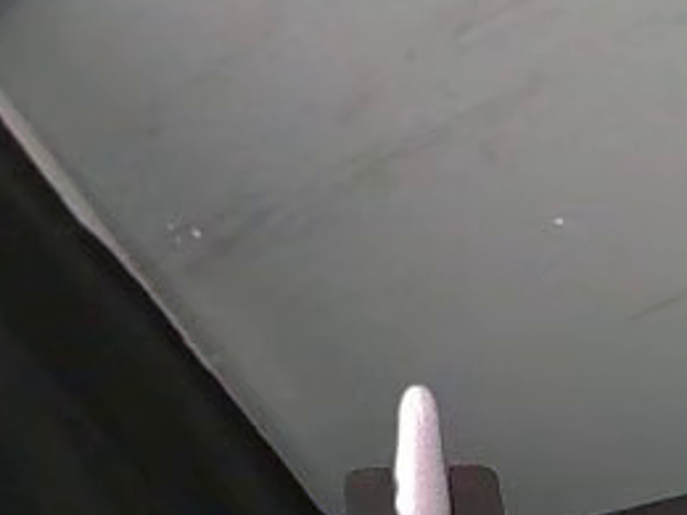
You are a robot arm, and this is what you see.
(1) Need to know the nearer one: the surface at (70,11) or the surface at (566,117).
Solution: The surface at (566,117).
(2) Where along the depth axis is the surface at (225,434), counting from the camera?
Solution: About 1017 mm.
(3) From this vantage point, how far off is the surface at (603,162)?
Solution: About 738 mm.
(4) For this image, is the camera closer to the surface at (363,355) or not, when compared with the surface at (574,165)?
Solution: No.
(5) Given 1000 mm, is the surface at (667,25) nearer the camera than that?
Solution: Yes.
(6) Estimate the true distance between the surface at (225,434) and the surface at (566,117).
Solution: About 472 mm.
